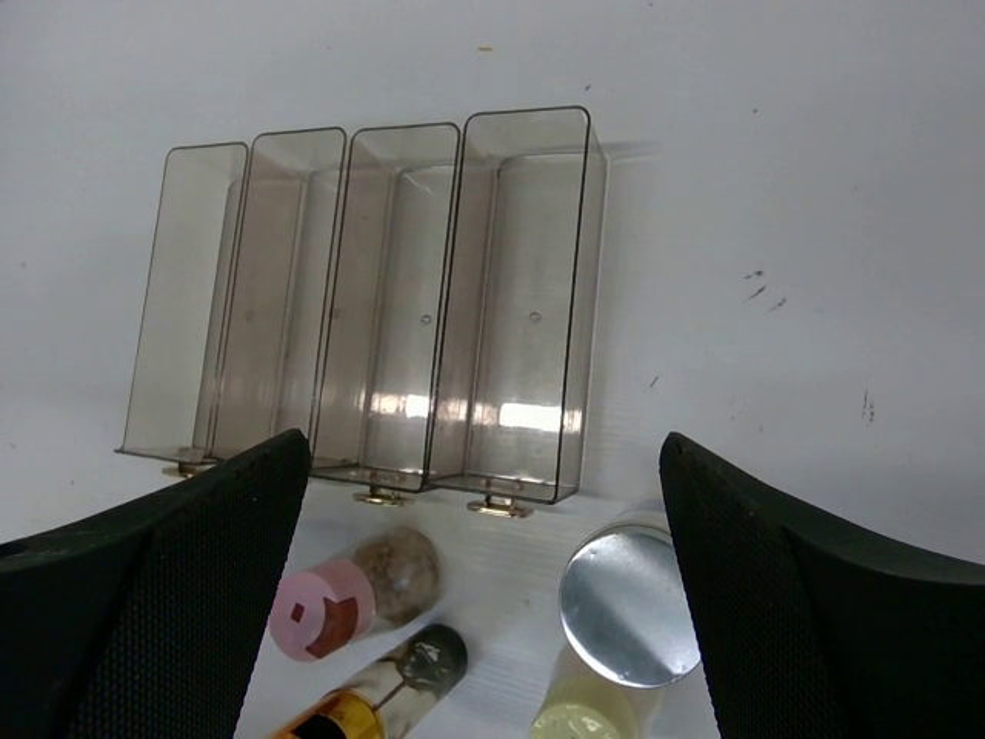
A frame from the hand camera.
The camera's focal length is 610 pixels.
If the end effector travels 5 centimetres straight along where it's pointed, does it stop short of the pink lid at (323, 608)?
No.
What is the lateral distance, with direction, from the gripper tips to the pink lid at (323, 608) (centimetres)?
Left 8.8 centimetres.
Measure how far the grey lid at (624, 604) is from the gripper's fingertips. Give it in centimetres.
Approx. 11.1 centimetres.
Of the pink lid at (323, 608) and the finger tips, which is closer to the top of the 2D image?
The finger tips.
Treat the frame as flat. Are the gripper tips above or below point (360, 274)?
Below.
